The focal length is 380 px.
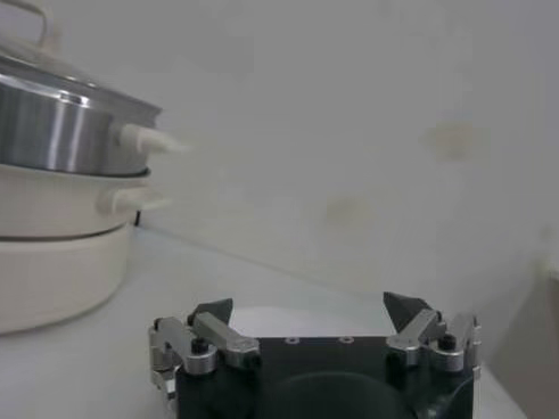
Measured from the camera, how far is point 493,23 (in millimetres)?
651

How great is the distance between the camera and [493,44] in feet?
2.149

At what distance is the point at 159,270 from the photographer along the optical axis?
1.814ft

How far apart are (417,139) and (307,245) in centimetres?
27.9

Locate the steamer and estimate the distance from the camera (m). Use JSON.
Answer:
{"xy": [30, 125], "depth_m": 0.285}

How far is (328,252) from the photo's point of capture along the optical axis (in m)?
0.705

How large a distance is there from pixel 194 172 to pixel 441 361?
61.3 centimetres

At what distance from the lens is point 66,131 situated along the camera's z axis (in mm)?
305

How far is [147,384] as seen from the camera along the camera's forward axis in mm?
316

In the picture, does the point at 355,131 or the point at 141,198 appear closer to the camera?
the point at 141,198

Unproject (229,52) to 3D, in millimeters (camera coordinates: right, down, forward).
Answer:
(-89, -279, 675)

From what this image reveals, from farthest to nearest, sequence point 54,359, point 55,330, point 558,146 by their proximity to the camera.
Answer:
point 558,146 > point 55,330 > point 54,359

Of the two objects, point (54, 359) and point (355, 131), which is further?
point (355, 131)

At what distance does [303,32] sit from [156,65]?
0.270 meters

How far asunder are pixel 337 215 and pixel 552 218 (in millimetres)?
402

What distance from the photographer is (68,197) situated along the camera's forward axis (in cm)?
31.6

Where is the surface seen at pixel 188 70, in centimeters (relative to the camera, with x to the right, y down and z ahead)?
(-16.3, -25.0, 68.3)

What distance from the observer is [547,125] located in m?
0.663
